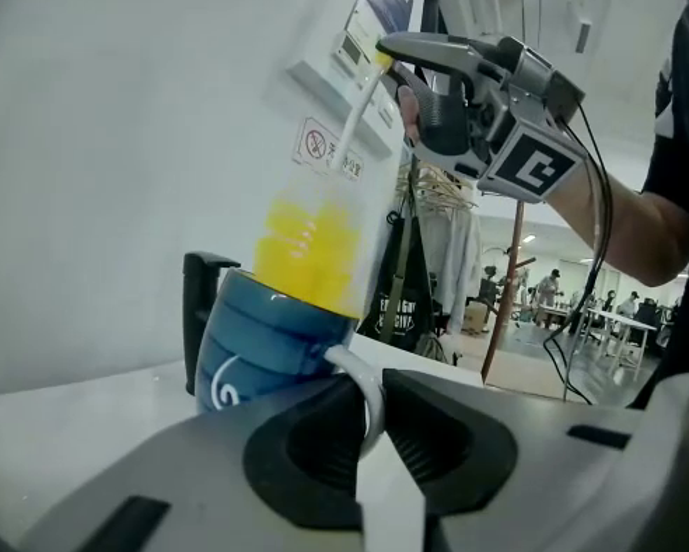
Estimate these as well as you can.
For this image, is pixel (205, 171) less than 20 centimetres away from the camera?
No
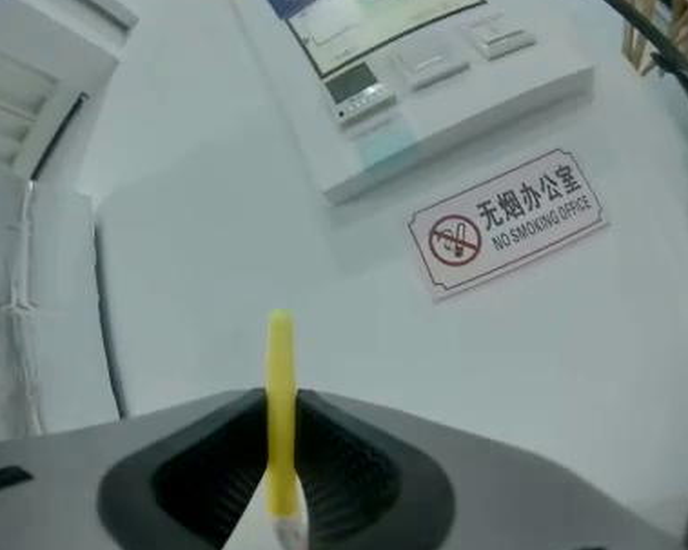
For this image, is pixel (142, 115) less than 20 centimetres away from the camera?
No
